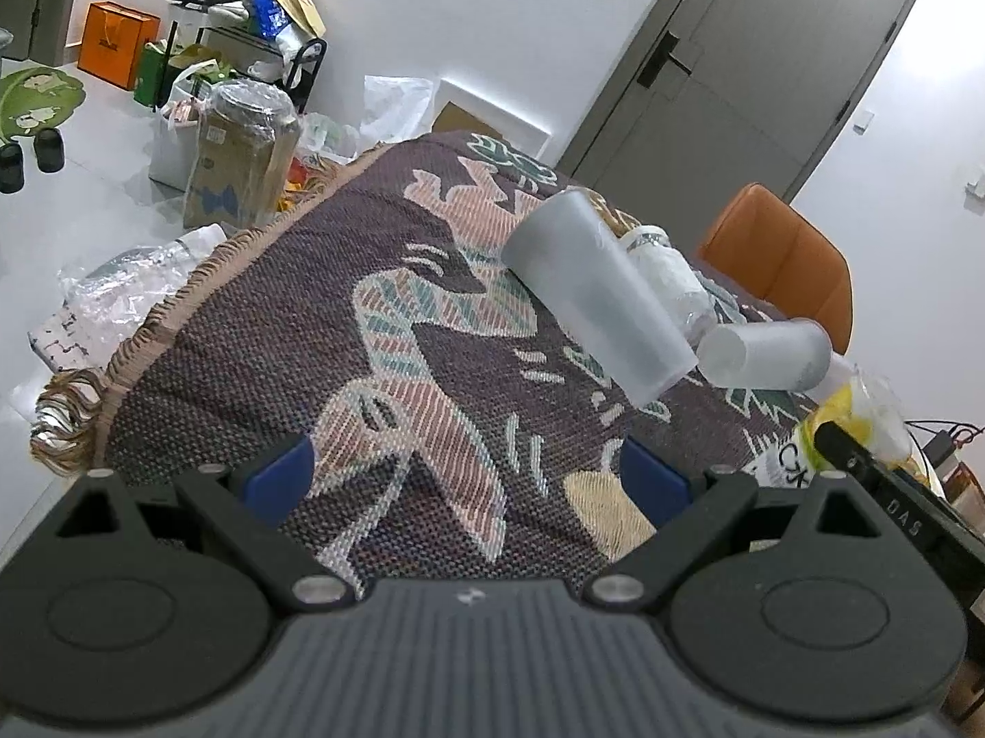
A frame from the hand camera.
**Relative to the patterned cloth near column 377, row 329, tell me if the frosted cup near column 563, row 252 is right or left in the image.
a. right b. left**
a

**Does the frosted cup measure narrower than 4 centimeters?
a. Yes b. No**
b

